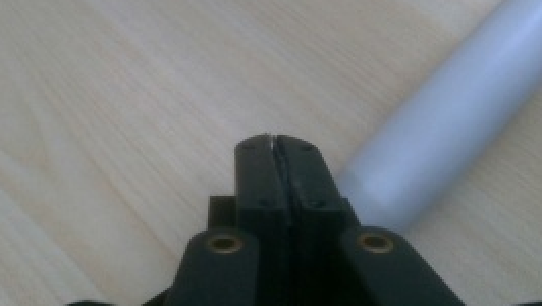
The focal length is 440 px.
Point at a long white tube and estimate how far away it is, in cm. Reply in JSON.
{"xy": [443, 125], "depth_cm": 11.9}
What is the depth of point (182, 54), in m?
0.150
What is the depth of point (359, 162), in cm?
11.9
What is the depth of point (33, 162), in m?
0.134
